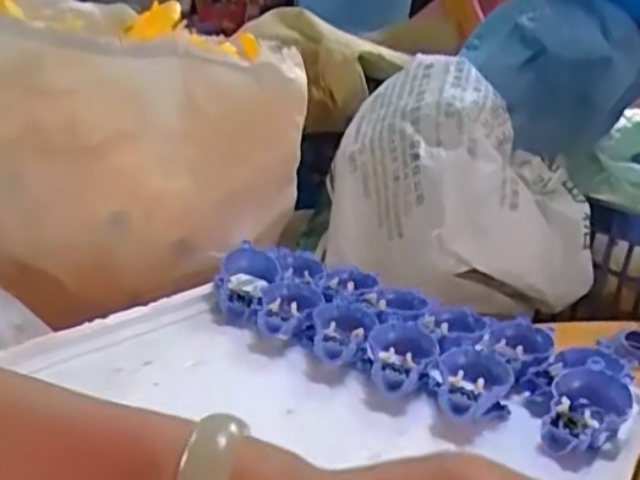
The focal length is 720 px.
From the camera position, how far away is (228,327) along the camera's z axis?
69.3cm

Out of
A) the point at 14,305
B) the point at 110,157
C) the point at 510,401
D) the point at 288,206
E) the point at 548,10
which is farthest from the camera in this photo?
the point at 548,10

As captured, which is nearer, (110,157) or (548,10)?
(110,157)

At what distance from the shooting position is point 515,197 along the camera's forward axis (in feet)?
3.17

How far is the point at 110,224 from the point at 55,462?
633 mm

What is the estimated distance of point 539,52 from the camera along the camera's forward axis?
117.4cm

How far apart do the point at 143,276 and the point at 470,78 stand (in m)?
0.54

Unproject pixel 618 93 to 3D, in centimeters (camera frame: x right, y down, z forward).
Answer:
(50.6, -24.8, 123.5)

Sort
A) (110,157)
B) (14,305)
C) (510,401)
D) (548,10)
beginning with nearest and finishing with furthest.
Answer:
1. (510,401)
2. (14,305)
3. (110,157)
4. (548,10)

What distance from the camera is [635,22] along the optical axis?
3.637 feet

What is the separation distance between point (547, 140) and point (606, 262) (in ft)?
0.85

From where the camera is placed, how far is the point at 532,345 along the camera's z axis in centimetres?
69.0

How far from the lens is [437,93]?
1.02 metres

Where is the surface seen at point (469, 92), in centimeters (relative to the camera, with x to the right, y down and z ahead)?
(21.1, -20.9, 102.4)

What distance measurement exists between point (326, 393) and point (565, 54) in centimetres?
79.7

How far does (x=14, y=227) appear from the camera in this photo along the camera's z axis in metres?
0.87

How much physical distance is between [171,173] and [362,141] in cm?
30.1

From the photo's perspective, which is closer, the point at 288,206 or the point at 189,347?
the point at 189,347

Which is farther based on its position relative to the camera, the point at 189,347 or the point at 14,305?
the point at 14,305

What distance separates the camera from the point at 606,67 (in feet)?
3.82

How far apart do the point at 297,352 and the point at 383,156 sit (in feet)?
1.42

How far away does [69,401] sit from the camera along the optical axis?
0.957 ft

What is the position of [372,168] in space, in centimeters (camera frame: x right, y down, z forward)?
(7.5, -10.3, 103.0)
